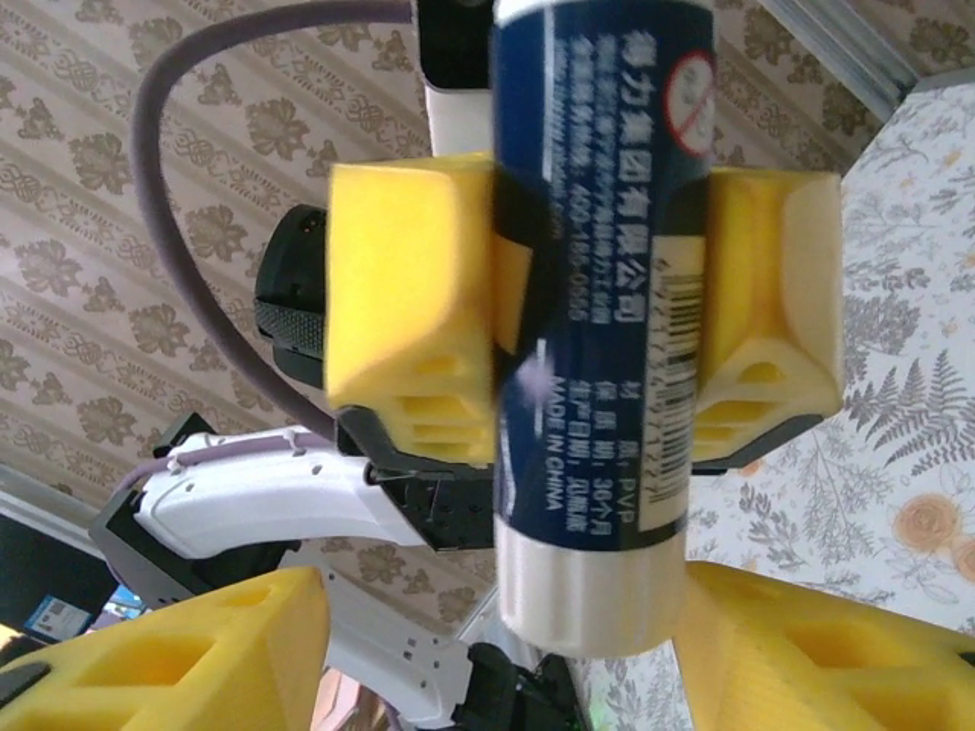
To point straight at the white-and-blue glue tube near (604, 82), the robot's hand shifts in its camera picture up.
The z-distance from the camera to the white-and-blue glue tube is 2 in.
